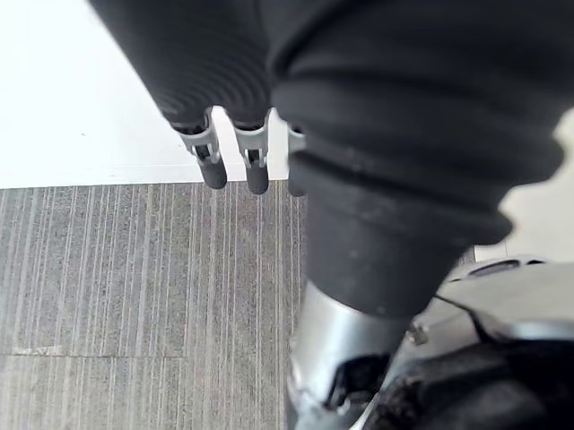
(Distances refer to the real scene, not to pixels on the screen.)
what is distance between point (410, 133) and point (152, 35)
Roughly is fine. Tell me briefly.
~71 millimetres
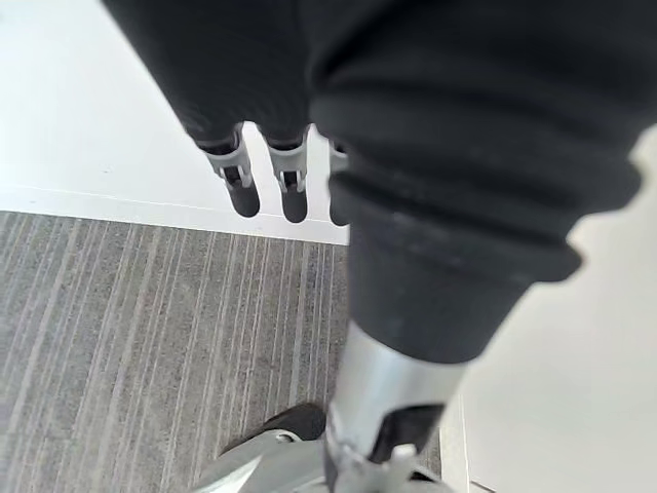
what is distance between point (242, 267) and point (199, 141)
Roughly is fine. Tell me briefly.
~525 millimetres
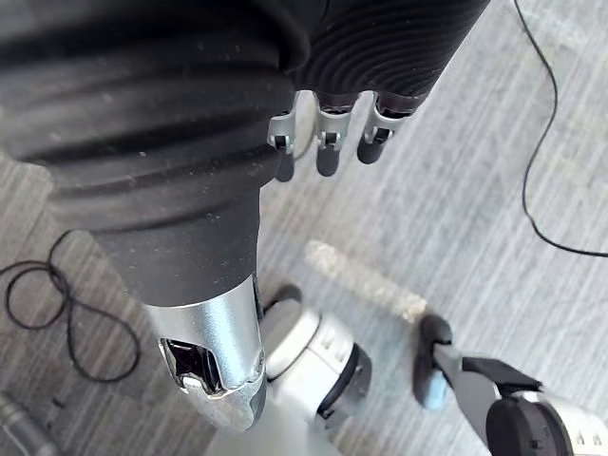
what is distance between point (500, 163) and point (74, 240)
Roughly is fine. Tell me briefly.
~900 millimetres
